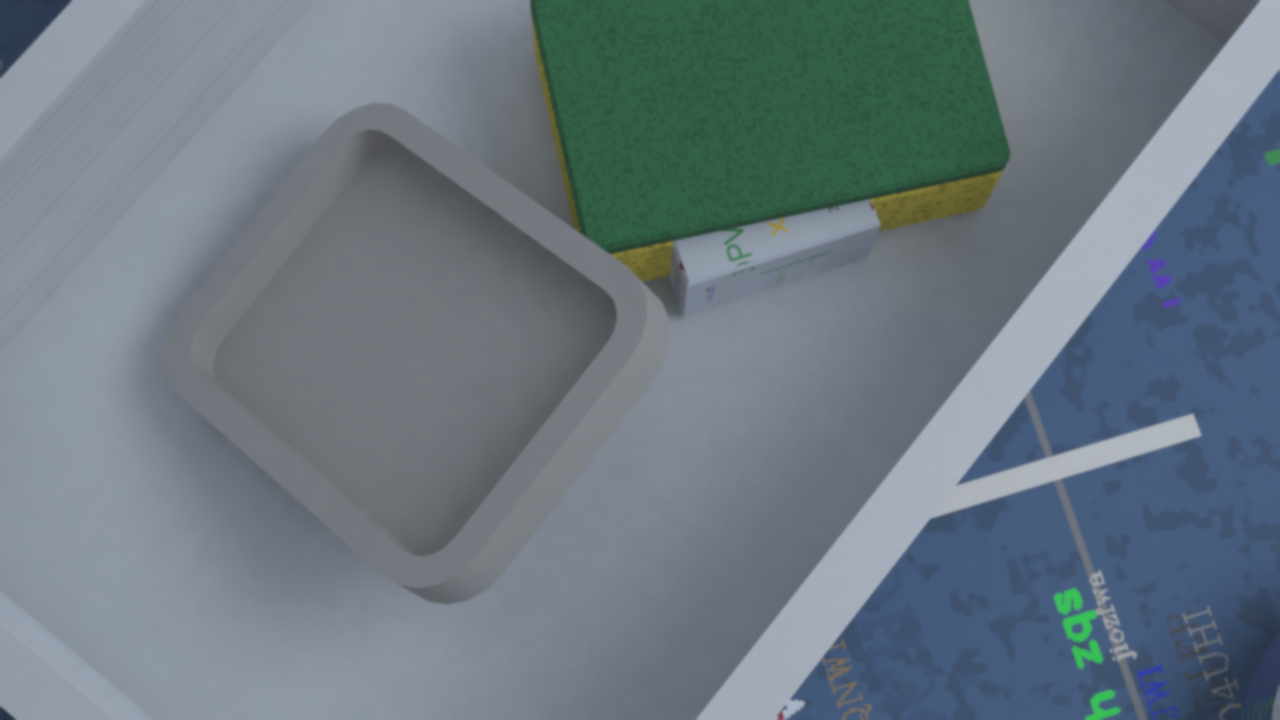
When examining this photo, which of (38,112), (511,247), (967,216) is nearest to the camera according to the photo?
(38,112)

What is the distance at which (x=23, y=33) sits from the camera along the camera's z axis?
1.759 ft

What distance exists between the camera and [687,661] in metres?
0.499

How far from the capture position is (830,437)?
0.512 meters

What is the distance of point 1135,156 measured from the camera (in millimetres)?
528

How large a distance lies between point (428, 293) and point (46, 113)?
0.090 m

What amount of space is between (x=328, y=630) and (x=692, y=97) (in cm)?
14.3

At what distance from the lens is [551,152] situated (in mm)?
527

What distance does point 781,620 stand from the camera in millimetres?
429

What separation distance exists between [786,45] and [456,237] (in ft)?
0.276

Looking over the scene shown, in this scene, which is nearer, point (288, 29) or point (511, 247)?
point (511, 247)

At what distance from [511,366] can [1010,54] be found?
0.486 feet

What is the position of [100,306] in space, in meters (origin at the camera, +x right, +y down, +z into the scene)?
(-0.124, -0.012, 0.517)

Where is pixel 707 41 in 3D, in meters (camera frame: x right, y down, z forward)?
(0.015, -0.070, 0.497)

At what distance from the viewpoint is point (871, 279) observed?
520 millimetres

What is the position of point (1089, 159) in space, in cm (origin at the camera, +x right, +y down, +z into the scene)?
(10.5, -4.7, 52.8)

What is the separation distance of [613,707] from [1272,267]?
184mm

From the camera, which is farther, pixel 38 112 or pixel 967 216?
pixel 967 216

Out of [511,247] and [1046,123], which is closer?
[511,247]

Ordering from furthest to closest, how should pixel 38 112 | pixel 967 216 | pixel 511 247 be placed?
pixel 967 216 > pixel 511 247 > pixel 38 112

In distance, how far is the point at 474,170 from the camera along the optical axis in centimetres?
48.7

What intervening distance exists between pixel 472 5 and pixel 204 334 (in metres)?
0.102

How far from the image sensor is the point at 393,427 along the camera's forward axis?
48.2 centimetres
